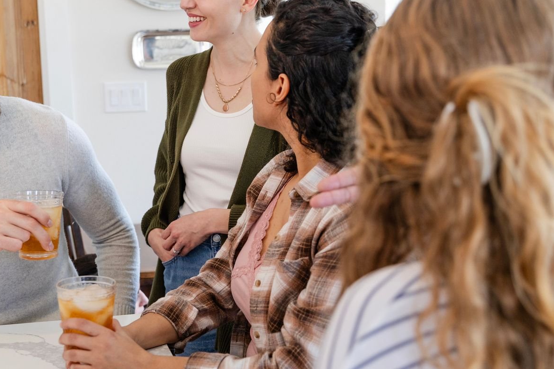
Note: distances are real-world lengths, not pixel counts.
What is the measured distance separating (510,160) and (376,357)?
206mm

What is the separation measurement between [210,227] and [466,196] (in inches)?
57.7

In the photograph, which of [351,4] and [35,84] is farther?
[35,84]

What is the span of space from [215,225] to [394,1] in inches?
92.6

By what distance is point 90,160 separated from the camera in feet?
6.82

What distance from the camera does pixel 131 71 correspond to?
336cm

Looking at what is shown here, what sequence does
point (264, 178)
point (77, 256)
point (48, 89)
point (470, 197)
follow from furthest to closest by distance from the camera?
point (48, 89)
point (77, 256)
point (264, 178)
point (470, 197)

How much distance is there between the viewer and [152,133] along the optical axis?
3.43 m

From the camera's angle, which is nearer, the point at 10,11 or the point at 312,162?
the point at 312,162

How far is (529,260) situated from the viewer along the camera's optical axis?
68cm

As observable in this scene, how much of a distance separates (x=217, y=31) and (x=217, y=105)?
0.22 meters

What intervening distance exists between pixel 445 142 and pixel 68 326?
0.89 meters

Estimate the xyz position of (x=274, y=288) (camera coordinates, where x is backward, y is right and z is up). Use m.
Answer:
(-1.42, -0.01, -0.18)

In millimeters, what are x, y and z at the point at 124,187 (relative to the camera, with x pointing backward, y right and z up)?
(-3435, -661, -14)

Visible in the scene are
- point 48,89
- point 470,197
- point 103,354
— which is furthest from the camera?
point 48,89

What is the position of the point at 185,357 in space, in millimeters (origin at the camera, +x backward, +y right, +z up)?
(-1462, -168, -316)

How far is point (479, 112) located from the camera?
0.68m

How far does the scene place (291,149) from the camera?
1.82 metres

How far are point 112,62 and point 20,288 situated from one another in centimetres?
167

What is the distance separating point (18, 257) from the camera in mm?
1853

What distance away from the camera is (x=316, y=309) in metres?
1.29

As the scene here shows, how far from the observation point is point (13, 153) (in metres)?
1.95

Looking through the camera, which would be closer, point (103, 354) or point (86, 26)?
point (103, 354)
